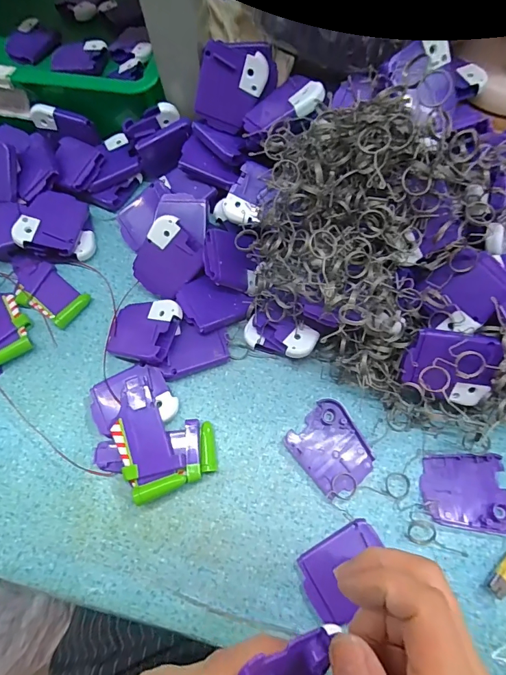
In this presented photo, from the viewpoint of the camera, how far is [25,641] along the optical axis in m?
0.60

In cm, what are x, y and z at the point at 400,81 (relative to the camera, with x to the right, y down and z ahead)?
(11.0, -19.1, 30.3)

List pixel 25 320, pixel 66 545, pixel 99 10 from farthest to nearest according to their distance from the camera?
pixel 99 10
pixel 25 320
pixel 66 545

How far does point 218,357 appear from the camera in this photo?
0.33 metres

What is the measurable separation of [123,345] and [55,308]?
0.247 feet

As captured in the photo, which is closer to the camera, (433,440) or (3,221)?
(433,440)

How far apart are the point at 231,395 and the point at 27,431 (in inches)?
6.48

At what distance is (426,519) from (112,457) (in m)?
0.23

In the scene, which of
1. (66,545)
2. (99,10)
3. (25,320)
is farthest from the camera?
(99,10)

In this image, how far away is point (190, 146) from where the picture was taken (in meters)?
0.37

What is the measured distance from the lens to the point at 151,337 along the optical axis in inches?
12.68

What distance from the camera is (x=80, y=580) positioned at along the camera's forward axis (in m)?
0.28

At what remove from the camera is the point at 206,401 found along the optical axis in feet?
1.08

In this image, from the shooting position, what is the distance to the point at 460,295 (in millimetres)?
286

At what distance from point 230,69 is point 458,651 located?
0.39 meters

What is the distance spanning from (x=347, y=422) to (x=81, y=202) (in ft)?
1.03

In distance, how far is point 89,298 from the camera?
1.184ft

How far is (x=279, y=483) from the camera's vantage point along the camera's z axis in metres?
0.30

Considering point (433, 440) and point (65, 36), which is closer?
point (433, 440)

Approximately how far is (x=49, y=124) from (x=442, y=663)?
0.49 meters

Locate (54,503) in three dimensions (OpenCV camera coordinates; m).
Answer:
(-0.147, 0.123, 0.302)

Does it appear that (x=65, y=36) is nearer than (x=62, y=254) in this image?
No

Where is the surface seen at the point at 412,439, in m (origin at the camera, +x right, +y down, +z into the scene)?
(0.122, 0.078, 0.311)
